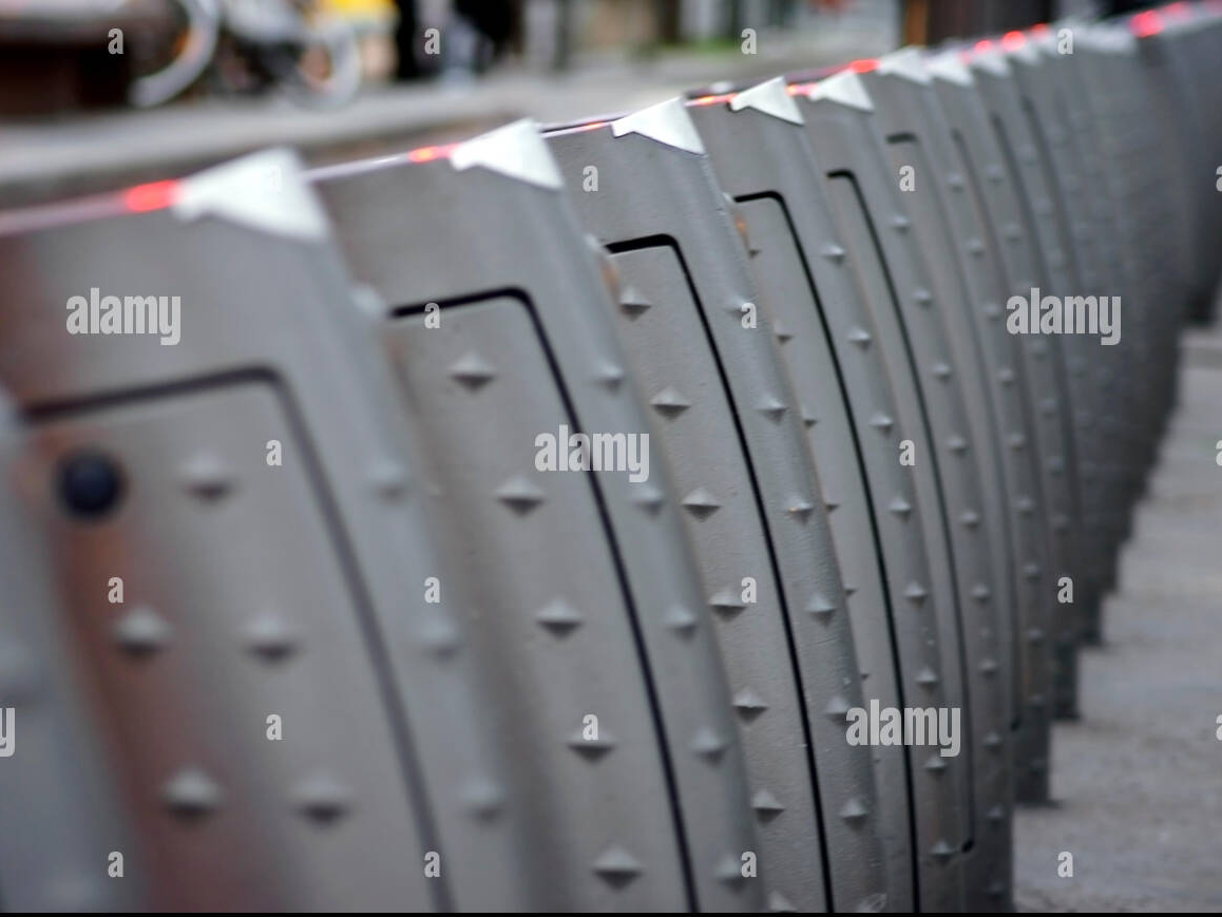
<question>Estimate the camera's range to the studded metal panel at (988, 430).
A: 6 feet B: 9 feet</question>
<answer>B</answer>
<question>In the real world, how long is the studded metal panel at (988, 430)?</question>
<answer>2 feet</answer>
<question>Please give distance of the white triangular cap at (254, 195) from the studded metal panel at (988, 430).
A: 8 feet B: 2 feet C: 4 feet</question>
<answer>C</answer>
